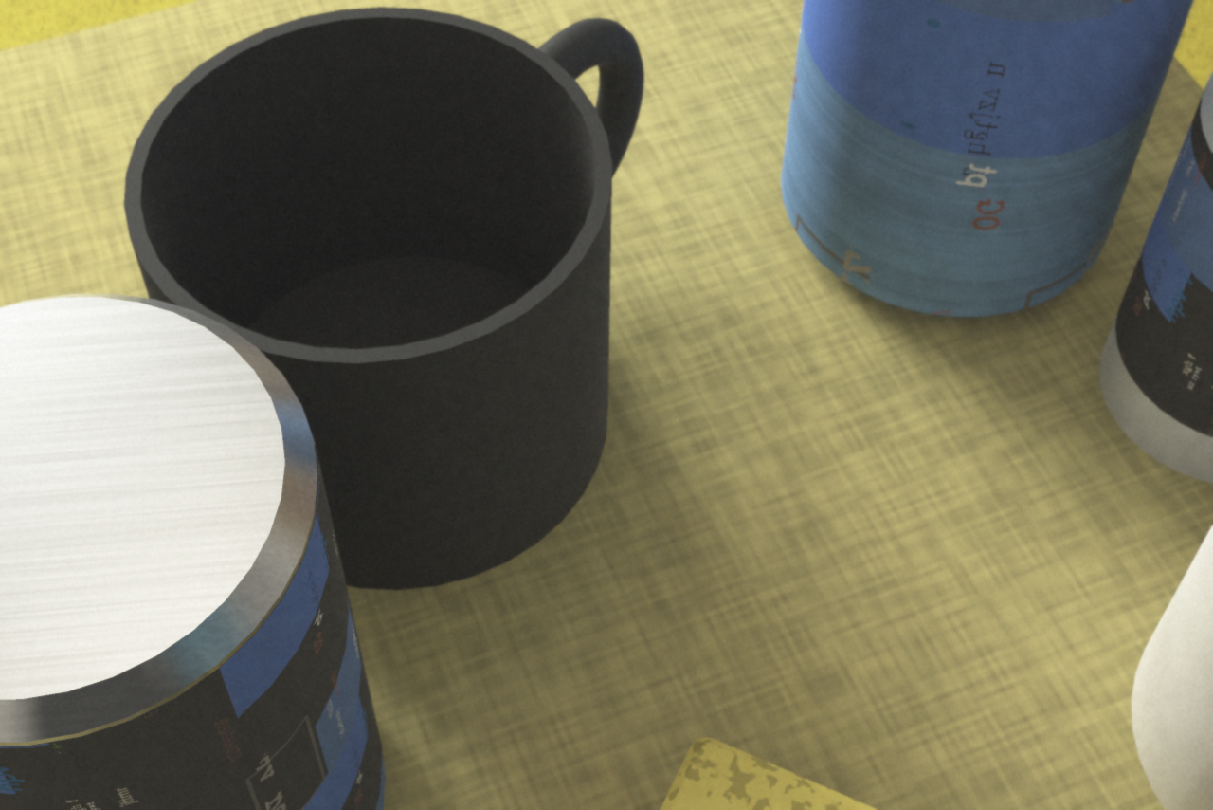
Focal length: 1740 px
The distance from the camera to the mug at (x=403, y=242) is 15.7 inches.
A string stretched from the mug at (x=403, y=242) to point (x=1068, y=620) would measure 6.6 inches.
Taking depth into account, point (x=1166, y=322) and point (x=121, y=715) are 8.8 inches apart.
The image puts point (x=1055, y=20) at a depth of 12.6 inches.
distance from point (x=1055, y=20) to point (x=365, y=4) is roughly 8.1 inches
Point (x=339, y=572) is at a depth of 10.5 inches.
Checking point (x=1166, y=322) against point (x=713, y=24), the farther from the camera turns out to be point (x=713, y=24).
